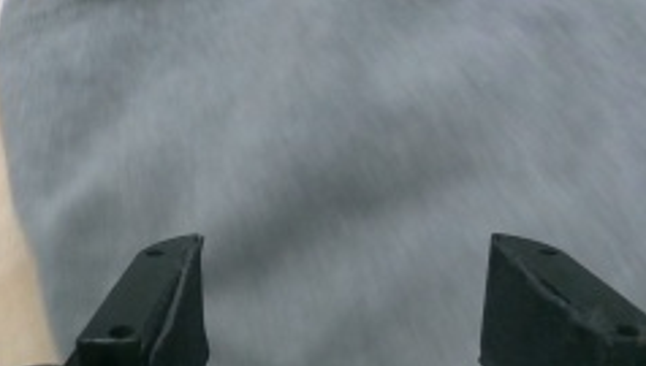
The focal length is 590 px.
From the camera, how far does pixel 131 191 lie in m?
0.17

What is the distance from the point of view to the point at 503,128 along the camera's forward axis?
17.4 cm

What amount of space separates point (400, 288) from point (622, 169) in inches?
2.79

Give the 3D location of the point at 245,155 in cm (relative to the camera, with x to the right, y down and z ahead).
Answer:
(-2.3, -0.8, 17.3)

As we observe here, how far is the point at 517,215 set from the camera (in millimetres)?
157

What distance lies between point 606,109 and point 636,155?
0.02 m

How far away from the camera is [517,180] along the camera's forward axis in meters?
0.16

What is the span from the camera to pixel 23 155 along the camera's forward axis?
0.587 ft

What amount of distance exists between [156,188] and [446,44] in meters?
0.10

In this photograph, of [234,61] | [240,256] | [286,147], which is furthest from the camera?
[234,61]

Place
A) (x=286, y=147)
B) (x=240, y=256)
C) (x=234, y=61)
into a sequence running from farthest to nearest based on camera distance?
(x=234, y=61)
(x=286, y=147)
(x=240, y=256)

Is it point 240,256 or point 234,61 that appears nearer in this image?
point 240,256

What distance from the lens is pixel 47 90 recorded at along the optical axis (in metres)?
0.20

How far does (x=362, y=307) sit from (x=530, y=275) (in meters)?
0.07

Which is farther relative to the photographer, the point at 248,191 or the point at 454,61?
the point at 454,61

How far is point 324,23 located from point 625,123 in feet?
0.33

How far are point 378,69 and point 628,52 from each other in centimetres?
7.7

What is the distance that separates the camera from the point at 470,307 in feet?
0.47

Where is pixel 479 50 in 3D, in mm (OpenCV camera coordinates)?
(49, -42, 193)

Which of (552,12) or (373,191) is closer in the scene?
(373,191)

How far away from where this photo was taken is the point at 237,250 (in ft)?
0.51

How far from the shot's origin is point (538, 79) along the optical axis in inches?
7.24

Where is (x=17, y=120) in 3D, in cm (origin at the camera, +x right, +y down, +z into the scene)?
(-9.9, -2.0, 18.8)
